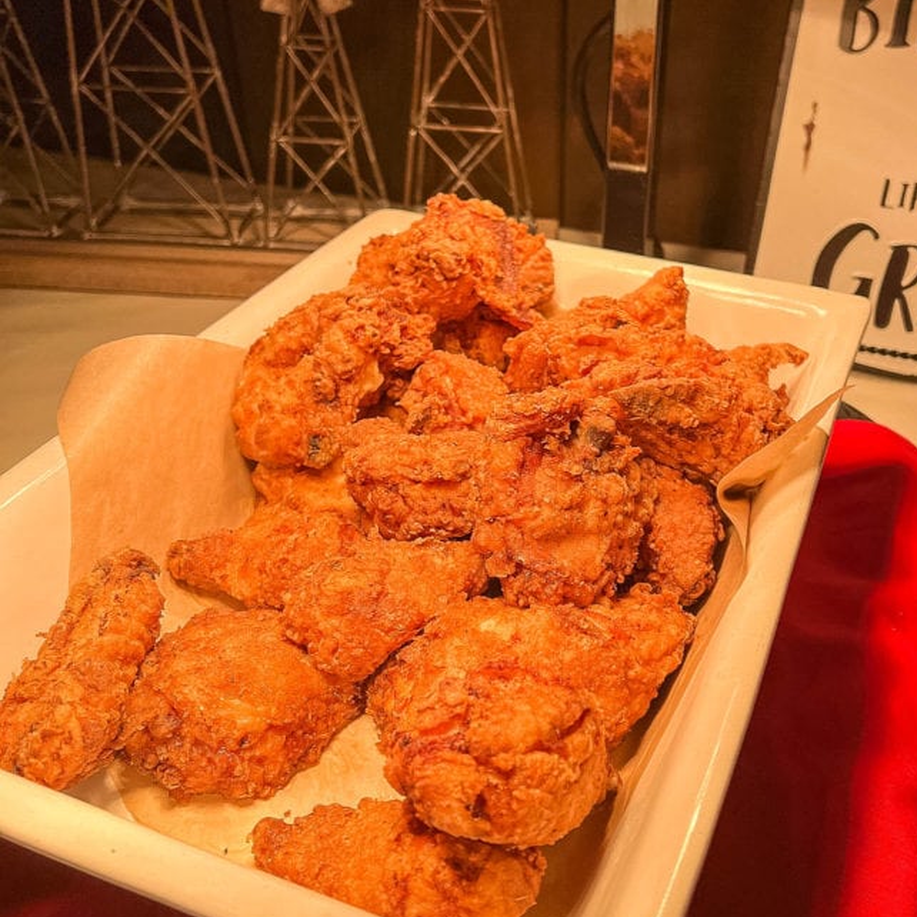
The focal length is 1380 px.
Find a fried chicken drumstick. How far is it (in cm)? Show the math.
Location: (404, 869)
Edge pixels: (252, 832), (533, 902)
Apparent span = √((533 − 252)² + (902 − 832)²) = 290 px
True span ≈ 11.2 cm
Distance from the camera = focal length × true span / apparent span = 1380 × 11.2 / 290 = 53.3 cm
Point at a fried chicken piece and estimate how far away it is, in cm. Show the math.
Location: (522, 709)
Edge pixels: (389, 782), (690, 617)
Apparent span = √((690 − 389)² + (782 − 617)²) = 343 px
True span ≈ 13.3 cm
Distance from the camera = focal length × true span / apparent span = 1380 × 13.3 / 343 = 53.5 cm
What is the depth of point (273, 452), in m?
0.72
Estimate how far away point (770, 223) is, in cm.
110.5
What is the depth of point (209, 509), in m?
0.74
